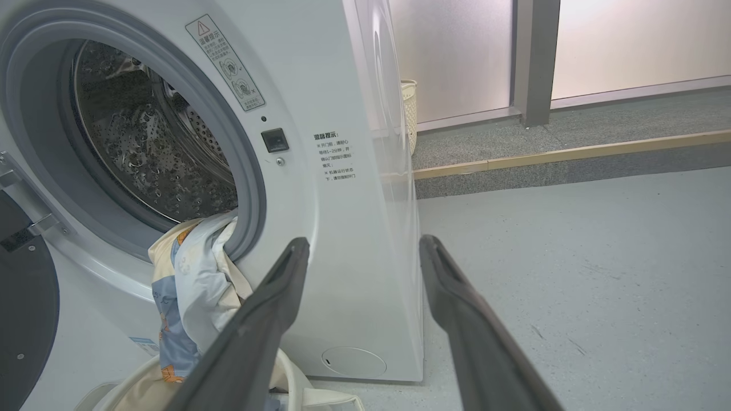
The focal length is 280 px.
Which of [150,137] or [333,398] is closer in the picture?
[333,398]

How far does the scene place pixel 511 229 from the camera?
31.62 inches

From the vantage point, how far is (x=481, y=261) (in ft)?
2.386

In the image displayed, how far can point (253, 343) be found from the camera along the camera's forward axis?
0.066 m

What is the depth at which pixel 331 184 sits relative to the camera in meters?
0.279

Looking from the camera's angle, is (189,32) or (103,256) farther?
(103,256)

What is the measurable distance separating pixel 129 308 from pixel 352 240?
46.6cm

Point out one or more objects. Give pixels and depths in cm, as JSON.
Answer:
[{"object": "white washing machine", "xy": [343, 228], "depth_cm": 30.7}, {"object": "clothes", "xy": [193, 279], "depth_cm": 36.9}, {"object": "basket", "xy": [131, 382], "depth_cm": 40.2}]

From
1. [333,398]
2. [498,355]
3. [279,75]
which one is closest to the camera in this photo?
[498,355]

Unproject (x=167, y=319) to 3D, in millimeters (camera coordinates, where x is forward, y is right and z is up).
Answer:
(401, -281, -166)

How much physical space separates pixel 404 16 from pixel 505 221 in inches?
32.35

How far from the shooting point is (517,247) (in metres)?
0.744

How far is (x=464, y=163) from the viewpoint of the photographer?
92.8 cm

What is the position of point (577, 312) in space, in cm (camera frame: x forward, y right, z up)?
(56.2, 44.1, -22.0)

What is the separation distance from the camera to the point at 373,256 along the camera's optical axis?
32.5 centimetres

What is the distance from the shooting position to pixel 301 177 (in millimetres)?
300

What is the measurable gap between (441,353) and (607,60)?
1.180 meters

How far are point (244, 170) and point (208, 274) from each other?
0.161m
